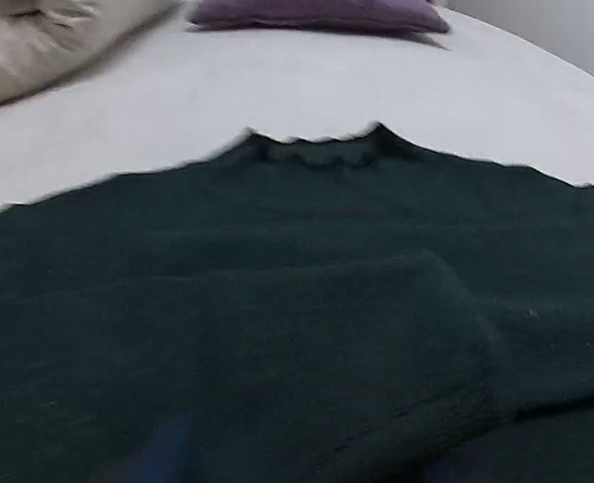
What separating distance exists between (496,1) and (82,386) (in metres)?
2.369

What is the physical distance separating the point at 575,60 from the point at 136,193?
6.136 ft

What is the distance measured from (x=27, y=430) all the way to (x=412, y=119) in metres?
0.358

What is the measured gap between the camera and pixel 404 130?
348 mm

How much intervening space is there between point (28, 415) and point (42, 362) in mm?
24

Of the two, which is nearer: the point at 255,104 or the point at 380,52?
the point at 255,104

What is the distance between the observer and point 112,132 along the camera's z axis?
1.064 ft

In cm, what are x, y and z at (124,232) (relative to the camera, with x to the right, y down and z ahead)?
(-8.5, -0.6, 20.5)

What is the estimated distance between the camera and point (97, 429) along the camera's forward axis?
12.6 centimetres

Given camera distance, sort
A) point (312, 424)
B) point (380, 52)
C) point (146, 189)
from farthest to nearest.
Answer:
1. point (380, 52)
2. point (146, 189)
3. point (312, 424)

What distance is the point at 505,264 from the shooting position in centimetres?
19.8

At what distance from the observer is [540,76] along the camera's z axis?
0.550 metres

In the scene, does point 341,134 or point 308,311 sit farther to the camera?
point 341,134

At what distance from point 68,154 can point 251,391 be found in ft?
0.828

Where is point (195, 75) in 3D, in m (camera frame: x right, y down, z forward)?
(-0.105, -0.179, 0.434)

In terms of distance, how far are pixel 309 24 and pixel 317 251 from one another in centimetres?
55.4

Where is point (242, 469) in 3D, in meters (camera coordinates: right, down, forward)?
(-0.016, 0.069, 0.119)

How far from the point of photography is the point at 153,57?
0.502 m

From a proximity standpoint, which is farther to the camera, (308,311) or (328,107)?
(328,107)

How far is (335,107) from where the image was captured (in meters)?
0.376

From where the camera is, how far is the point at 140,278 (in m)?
0.183

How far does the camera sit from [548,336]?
16.8 cm

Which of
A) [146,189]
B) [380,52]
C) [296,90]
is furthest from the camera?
[380,52]
